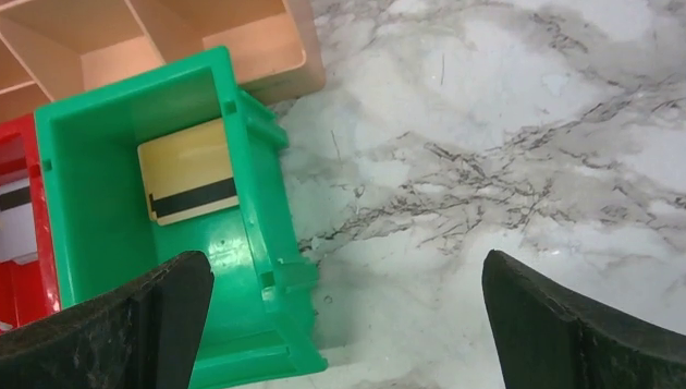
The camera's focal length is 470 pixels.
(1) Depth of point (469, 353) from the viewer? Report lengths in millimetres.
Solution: 276 mm
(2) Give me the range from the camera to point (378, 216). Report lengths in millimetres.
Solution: 298 mm
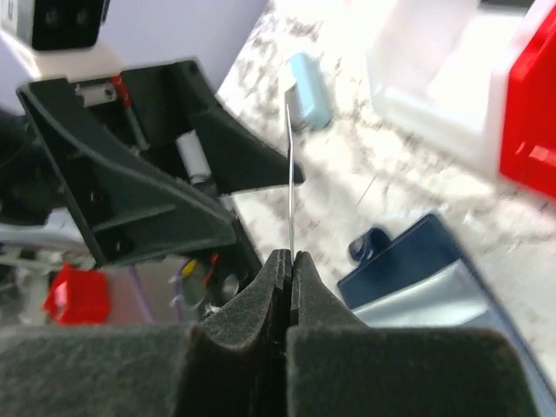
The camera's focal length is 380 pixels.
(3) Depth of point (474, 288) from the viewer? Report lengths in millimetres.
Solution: 224 mm
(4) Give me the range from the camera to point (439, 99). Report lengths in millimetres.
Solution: 290 mm
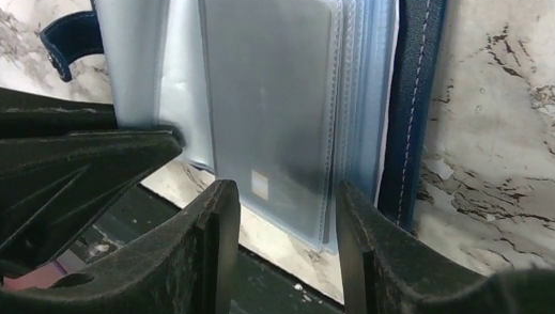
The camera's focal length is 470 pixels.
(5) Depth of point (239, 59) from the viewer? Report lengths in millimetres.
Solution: 158 mm
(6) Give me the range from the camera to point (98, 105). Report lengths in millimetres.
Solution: 195 mm
